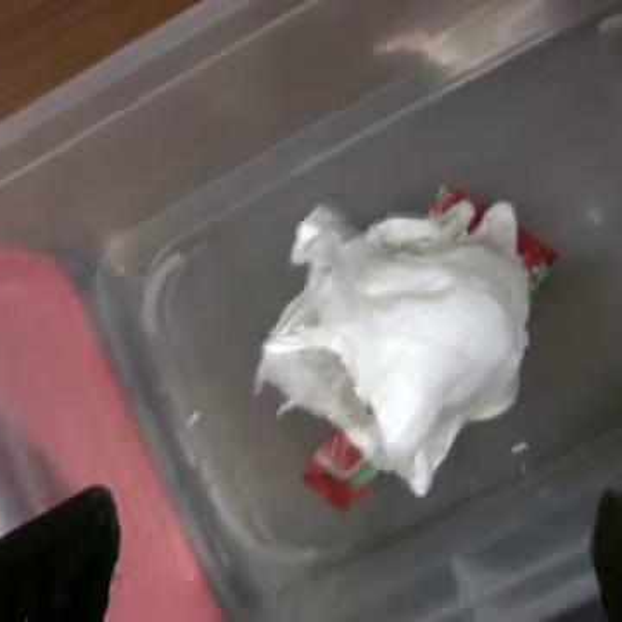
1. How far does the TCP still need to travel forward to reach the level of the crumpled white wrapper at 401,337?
9.0 centimetres
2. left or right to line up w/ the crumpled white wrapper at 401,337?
Right
